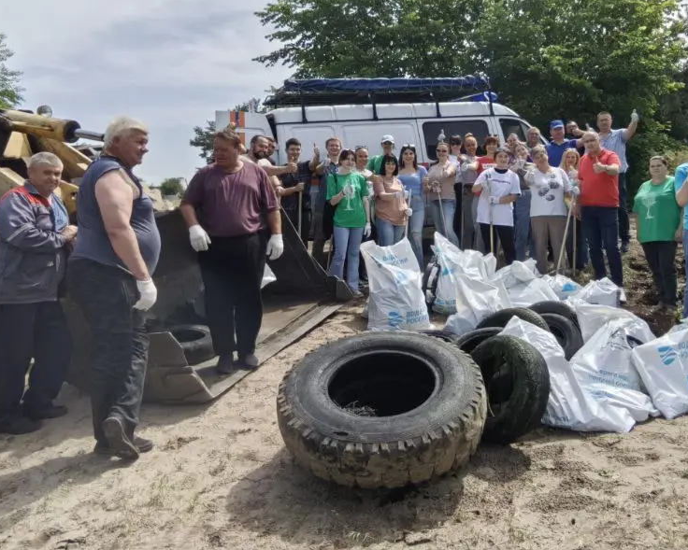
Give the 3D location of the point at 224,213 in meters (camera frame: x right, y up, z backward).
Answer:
(-0.81, 0.43, -4.42)

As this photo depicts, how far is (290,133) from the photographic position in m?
8.27

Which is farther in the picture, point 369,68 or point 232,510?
point 369,68

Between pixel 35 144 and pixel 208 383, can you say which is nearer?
pixel 208 383

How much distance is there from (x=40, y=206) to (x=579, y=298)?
4.22 m

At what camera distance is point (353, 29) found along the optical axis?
16.8 m

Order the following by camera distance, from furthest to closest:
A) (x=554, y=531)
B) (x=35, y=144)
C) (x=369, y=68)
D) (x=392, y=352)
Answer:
(x=369, y=68) > (x=35, y=144) > (x=392, y=352) > (x=554, y=531)

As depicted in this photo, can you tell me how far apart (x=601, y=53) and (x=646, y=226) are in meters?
10.5

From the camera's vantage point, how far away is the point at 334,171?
665 cm

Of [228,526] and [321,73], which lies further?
[321,73]

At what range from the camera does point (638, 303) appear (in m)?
6.35

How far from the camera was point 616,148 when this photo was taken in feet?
24.9

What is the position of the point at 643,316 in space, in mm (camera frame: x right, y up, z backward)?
(2877, -397, -5934)

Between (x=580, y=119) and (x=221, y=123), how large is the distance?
10821 mm

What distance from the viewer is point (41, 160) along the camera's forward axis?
4190mm

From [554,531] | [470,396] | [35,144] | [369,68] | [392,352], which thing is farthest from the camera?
[369,68]

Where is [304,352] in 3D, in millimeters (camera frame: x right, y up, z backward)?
(-301, -599, -5168)

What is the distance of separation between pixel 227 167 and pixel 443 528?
2.78 meters

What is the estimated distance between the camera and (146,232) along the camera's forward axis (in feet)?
12.3

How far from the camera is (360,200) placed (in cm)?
653

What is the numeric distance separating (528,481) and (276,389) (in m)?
1.93

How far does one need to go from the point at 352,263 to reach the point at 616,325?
3094mm

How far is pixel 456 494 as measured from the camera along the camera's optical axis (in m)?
3.05
